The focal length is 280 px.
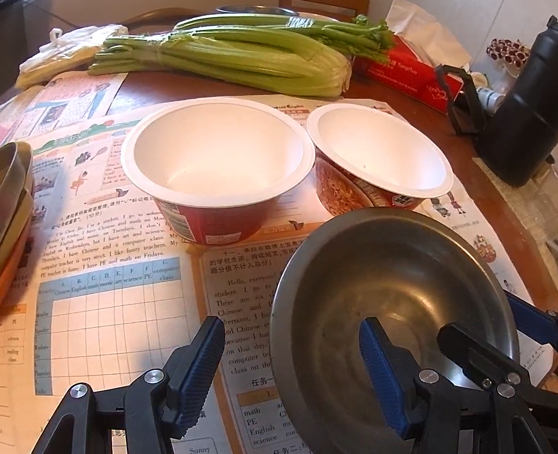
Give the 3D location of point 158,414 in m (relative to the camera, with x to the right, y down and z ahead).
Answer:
(-0.035, 0.051, 0.058)

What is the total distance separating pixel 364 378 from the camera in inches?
4.92

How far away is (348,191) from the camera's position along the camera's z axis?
16.5cm

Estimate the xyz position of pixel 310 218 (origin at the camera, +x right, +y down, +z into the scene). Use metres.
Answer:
(0.022, -0.006, 0.189)

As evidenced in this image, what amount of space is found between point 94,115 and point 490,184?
489 millimetres

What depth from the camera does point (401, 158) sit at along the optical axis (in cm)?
21.0

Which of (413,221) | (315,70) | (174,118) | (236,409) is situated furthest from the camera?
(315,70)

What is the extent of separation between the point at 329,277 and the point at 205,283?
0.224ft

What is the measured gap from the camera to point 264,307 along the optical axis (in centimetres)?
14.5

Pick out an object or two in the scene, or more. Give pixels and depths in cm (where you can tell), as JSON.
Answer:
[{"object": "tall black flask", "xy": [536, 101]}, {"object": "steel bowl", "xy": [389, 324]}, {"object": "red tissue box", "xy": [406, 74], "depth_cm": 35.5}]

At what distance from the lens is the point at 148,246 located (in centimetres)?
15.7

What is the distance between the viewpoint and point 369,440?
8.5cm

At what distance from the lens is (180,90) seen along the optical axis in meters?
0.289

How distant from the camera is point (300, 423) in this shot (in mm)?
79

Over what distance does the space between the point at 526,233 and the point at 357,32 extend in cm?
33.2

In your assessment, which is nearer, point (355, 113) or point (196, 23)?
point (355, 113)

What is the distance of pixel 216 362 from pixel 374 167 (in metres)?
0.198

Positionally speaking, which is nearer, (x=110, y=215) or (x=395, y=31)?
(x=110, y=215)
